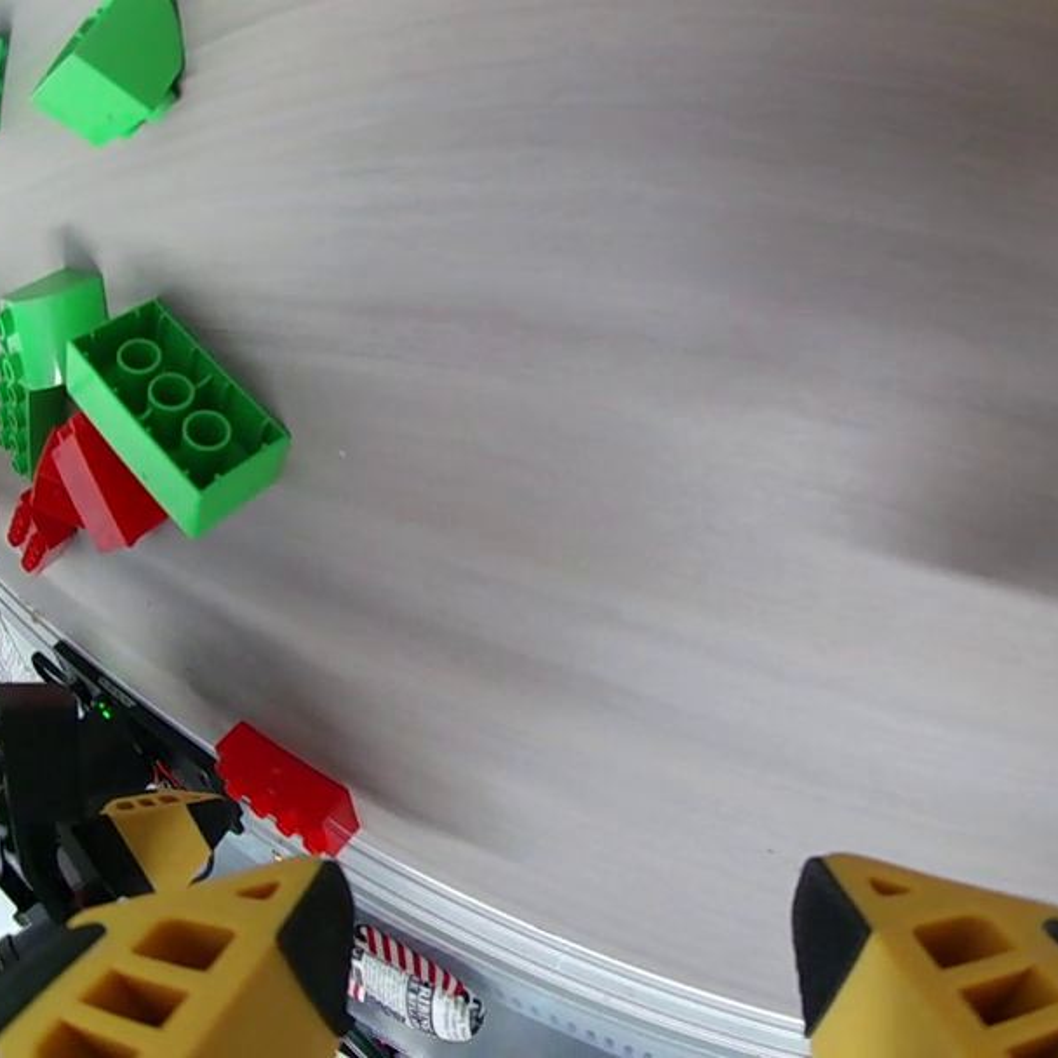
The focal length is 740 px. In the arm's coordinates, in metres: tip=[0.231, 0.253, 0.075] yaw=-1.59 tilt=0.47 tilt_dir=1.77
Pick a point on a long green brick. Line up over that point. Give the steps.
Long green brick: pixel (181, 423)
Where the gripper would land: (744, 626)
Error right in the image ~ -0.138 m
Error up in the image ~ 0.027 m
Image right, in the arm's axes = (cos(yaw), sin(yaw)) = (cos(-1.59), sin(-1.59)) = (-0.019, -1.000)
Image up, in the arm's axes = (-sin(yaw), cos(yaw)) = (1.000, -0.019)
Move = error right * image right + error up * image up = -0.138 * (-0.019, -1.000) + 0.027 * (1.000, -0.019) = (0.030, 0.137) m
Target = tip + move = (0.231, 0.253) + (0.030, 0.137) = (0.261, 0.390) m
Distance to move = sqrt(0.030**2 + 0.137**2) = 0.140 m
Already lined up (within 0.02 m)? 0.140 >= 0.02, so no
